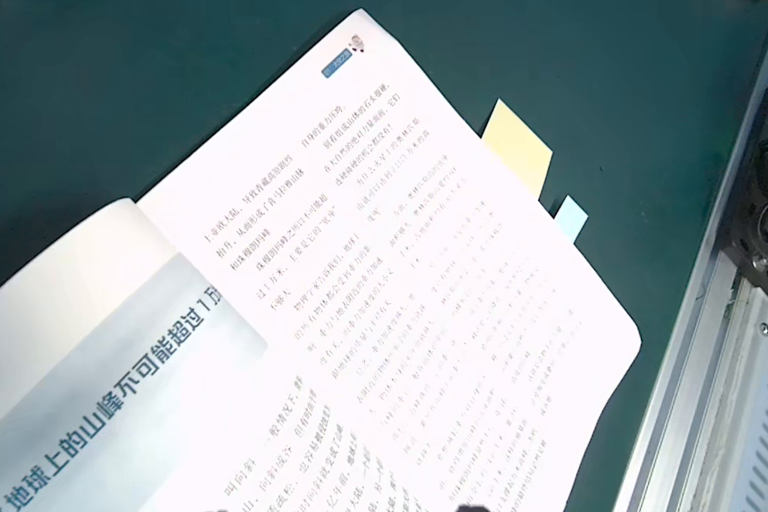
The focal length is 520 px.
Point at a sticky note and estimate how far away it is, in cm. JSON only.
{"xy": [511, 139], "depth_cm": 31.7}
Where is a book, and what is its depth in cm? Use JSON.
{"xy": [325, 346], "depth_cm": 23.4}
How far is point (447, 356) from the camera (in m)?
0.26
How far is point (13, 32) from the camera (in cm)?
21.4
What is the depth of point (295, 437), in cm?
20.8
